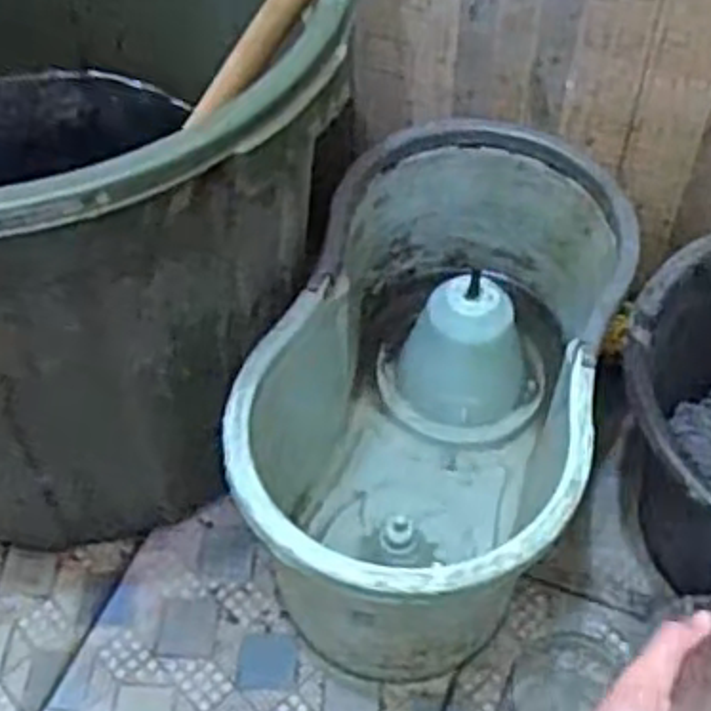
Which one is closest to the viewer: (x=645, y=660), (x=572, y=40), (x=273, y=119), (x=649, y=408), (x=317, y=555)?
(x=645, y=660)

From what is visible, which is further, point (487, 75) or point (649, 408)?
point (487, 75)

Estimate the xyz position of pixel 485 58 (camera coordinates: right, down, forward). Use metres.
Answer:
(0.093, -0.215, 0.761)

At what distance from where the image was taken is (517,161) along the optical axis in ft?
2.643

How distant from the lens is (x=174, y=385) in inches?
26.93

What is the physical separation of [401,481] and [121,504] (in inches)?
8.11

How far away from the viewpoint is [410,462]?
2.747 ft

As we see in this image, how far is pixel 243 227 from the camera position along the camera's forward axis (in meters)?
0.611

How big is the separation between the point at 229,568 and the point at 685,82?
1.546ft

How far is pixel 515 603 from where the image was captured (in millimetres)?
794

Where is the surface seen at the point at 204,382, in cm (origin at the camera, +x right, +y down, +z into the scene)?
(-9.7, 1.6, 71.3)

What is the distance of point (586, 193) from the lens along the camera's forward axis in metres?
0.777

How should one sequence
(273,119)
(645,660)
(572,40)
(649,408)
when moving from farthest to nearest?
(572,40), (649,408), (273,119), (645,660)

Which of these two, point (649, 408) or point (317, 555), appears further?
point (649, 408)

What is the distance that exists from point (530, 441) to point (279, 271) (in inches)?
10.17

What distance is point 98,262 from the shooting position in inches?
21.02

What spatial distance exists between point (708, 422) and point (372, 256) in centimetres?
28.6

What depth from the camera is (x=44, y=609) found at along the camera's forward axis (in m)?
0.786

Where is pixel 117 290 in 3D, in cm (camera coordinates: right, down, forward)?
(-12.1, -3.4, 56.5)

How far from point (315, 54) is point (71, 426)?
0.283 meters

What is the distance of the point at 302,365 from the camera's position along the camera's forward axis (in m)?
0.722

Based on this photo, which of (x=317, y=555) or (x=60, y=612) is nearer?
(x=317, y=555)

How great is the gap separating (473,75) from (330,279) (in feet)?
0.644
